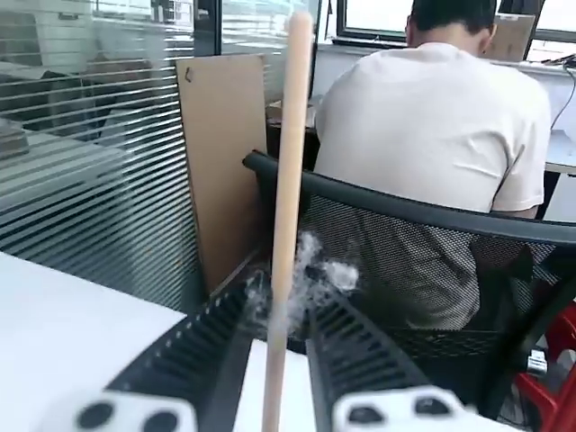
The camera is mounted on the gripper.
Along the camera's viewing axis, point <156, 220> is 113.7 cm out.
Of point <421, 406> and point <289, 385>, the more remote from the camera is point <289, 385>.
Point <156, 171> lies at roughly 110.4 cm from the camera.
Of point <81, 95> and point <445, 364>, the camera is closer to point <445, 364>.
